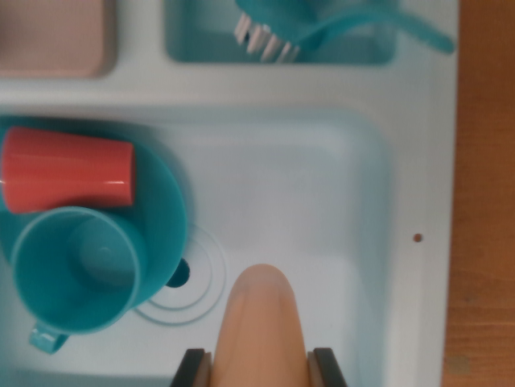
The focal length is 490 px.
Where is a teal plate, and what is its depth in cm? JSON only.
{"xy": [164, 210], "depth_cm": 25.5}
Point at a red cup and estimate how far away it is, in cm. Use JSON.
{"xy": [68, 170], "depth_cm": 22.3}
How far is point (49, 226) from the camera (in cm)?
23.4
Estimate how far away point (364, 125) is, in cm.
20.7
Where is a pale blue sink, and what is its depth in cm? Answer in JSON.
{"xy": [323, 201], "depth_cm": 26.3}
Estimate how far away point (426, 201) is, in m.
0.202
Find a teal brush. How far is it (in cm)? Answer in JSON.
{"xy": [323, 28], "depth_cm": 19.6}
